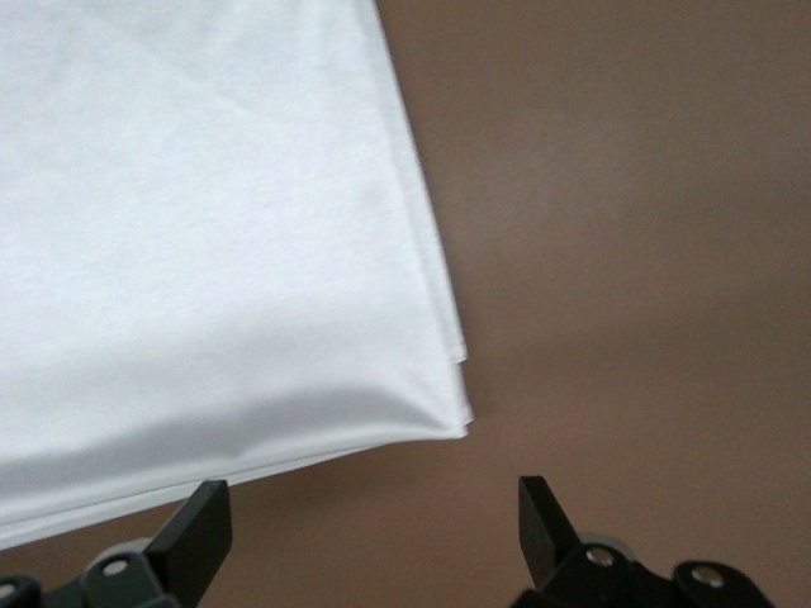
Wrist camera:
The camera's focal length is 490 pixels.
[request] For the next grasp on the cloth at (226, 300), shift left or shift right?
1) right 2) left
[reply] 2
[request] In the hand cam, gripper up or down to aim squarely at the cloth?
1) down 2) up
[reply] 2
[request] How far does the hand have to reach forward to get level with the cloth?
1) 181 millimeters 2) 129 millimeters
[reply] 2
